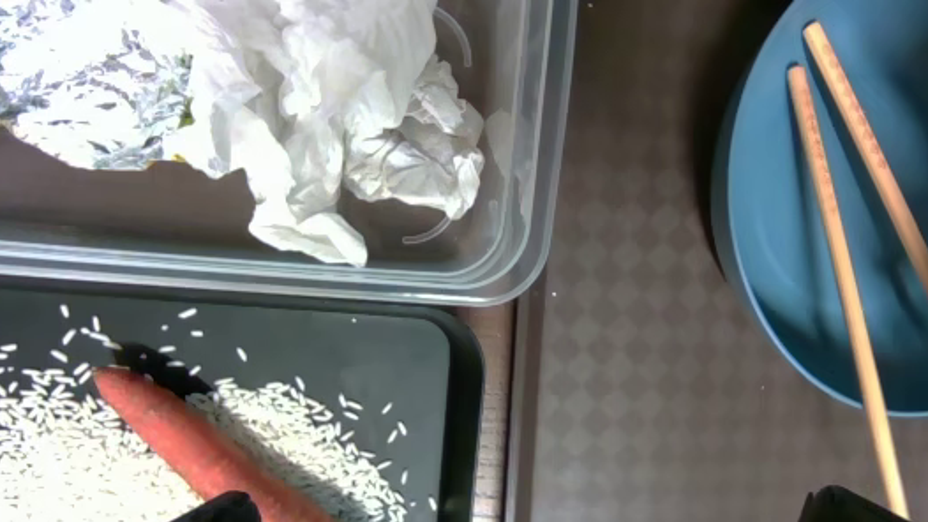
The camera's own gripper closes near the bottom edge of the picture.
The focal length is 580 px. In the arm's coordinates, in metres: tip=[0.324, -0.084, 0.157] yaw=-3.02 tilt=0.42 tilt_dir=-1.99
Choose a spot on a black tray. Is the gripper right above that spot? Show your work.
Black tray: at (380, 351)
Spot straight below the gripper: (442, 359)
Gap right in the picture ≈ -0.027 m
Gap up in the picture ≈ 0.003 m
Picture right, in the arm's axes = (cos(yaw), sin(yaw)) = (cos(-3.02), sin(-3.02)) = (-0.993, -0.121)
Picture up, in the arm's axes = (-sin(yaw), cos(yaw)) = (0.121, -0.993)
Move = gap right × picture right + gap up × picture up = -0.027 × (-0.993, -0.121) + 0.003 × (0.121, -0.993) = (0.027, 0.000) m
Goal = tip + move = (0.324, -0.084) + (0.027, 0.000) = (0.351, -0.084) m
Distance to move = √(0.027² + 0.000²) = 0.027 m
Lined up (within 0.02 m)? 0.027 ≥ 0.02, so no
